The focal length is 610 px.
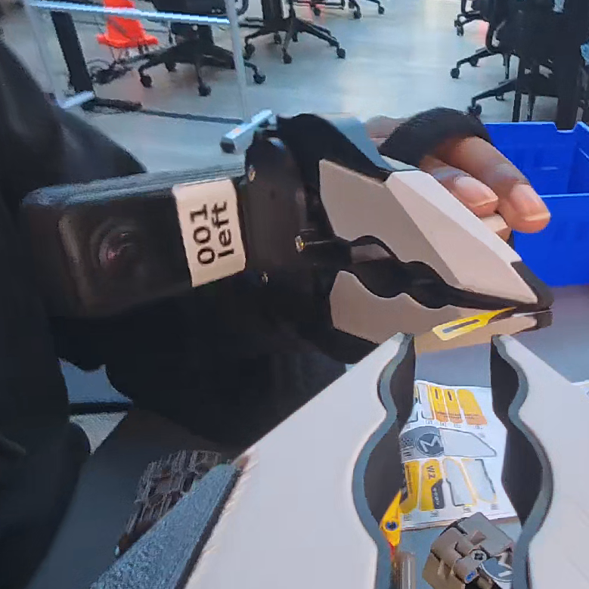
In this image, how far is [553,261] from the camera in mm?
566

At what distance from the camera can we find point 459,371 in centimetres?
48.9

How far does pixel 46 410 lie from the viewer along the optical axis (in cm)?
41.2

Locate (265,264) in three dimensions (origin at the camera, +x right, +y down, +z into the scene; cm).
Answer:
(-0.8, -1.0, 27.8)

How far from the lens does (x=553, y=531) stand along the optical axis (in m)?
0.07

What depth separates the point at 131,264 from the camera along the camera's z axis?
0.819 feet

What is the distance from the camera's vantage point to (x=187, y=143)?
322.0 centimetres

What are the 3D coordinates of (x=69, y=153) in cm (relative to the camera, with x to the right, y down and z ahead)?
(-11.8, -7.4, 42.0)

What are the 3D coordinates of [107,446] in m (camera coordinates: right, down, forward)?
(-0.122, 0.111, 0.464)

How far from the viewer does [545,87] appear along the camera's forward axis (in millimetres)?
3140

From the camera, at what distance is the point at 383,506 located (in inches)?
3.96

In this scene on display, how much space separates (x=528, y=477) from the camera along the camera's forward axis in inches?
3.56
